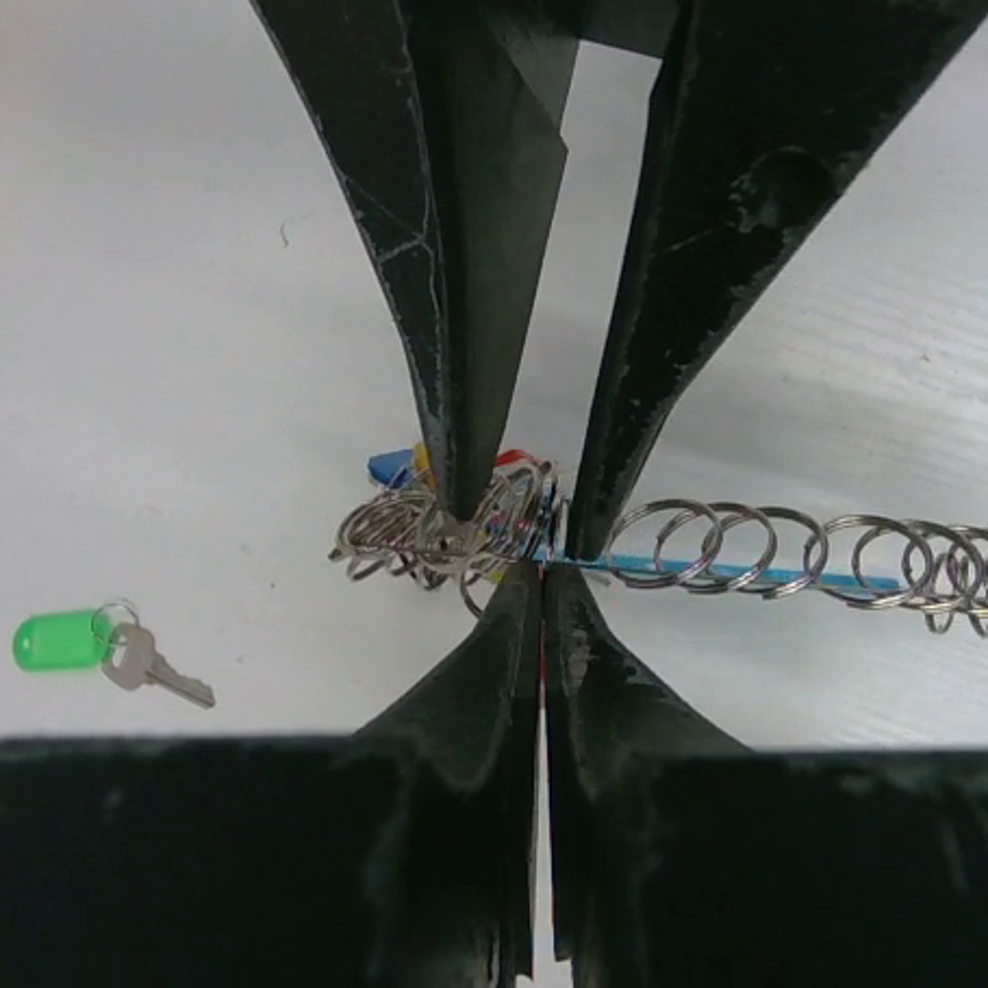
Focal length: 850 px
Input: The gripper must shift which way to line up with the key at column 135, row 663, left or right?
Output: left
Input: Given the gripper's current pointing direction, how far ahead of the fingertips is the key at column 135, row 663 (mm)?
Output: 75 millimetres
